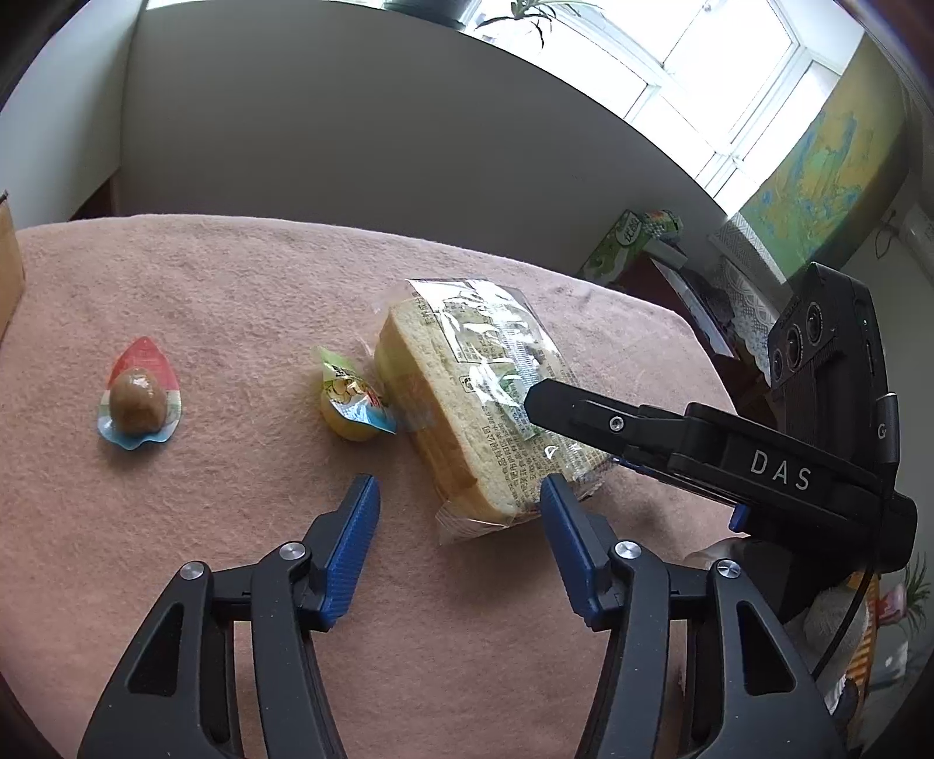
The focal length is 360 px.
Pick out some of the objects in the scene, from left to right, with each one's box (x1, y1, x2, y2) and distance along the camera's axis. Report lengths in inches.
1. packaged bread loaf: [375, 280, 609, 540], 5.4 in
2. cardboard box: [577, 209, 686, 286], 28.8 in

